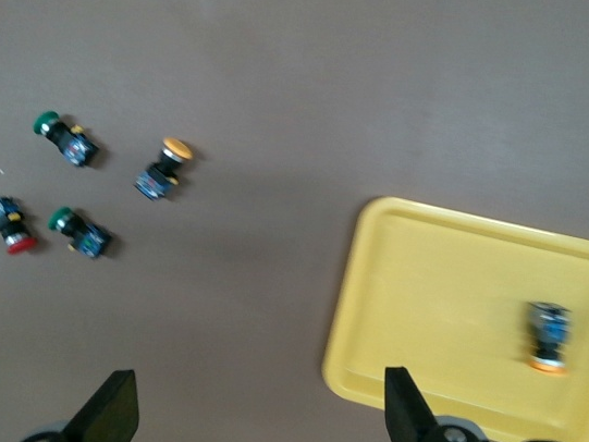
Looking at the point at (161,135) and the point at (543,98), the camera sits closer to the point at (543,98).
The point at (302,223) sits 54 cm from the camera.
The range from the camera to the point at (566,100) is 47 cm.
The camera's distance to the point at (455,4) comes out to 48 cm.
